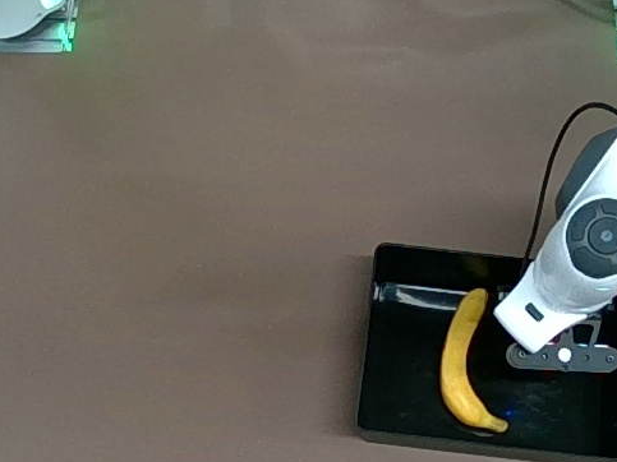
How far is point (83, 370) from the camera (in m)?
1.095
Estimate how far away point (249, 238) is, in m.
1.162
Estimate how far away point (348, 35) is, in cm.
125.8
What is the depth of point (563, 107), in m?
1.227
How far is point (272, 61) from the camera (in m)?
1.241
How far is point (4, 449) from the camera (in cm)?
106.3
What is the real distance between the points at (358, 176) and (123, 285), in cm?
36.2
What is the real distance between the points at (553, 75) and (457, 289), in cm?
38.2
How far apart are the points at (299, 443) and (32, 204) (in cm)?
51.2
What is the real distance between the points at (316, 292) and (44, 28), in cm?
61.0
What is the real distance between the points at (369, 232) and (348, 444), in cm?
30.0
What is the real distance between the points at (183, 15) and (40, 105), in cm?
25.6
